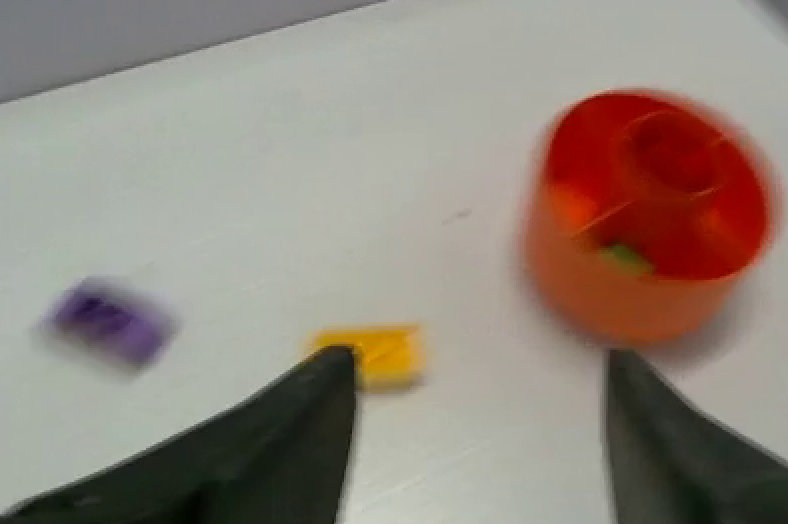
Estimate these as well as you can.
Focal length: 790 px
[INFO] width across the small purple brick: 3 cm
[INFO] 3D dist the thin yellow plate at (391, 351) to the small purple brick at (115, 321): 16 cm
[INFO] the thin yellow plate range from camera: 46 cm
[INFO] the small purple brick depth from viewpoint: 44 cm
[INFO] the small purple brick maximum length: 6 cm
